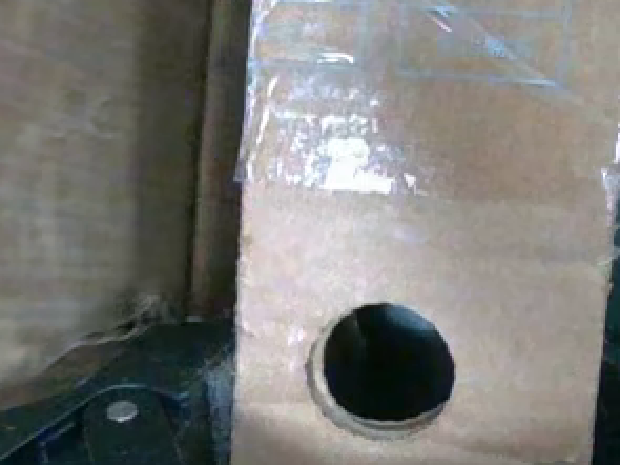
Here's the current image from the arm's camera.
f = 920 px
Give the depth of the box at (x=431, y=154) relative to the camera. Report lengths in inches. 5.0 inches.
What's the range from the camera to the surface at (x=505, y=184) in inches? 4.9 inches.
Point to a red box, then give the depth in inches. I don't see the red box anywhere in the frame.
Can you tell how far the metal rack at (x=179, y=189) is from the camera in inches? This image doesn't seem to have a metal rack in it.
